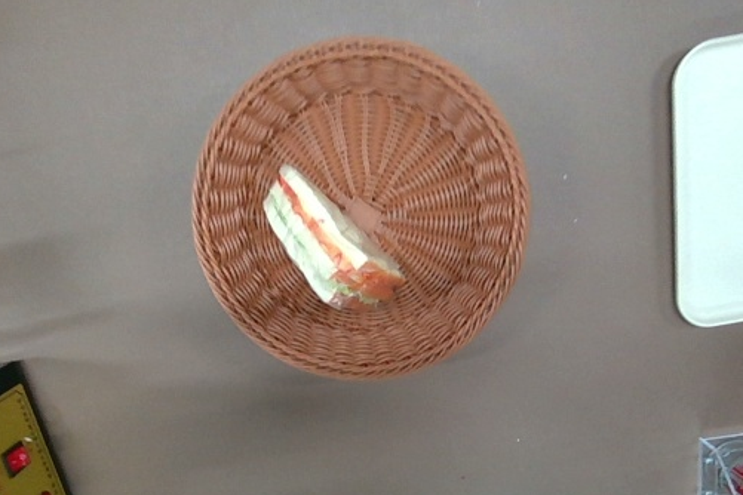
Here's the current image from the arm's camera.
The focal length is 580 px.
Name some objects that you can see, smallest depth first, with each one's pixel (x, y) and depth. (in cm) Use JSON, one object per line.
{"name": "wrapped sandwich", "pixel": [341, 264], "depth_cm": 44.3}
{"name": "brown wicker basket", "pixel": [392, 131], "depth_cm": 51.9}

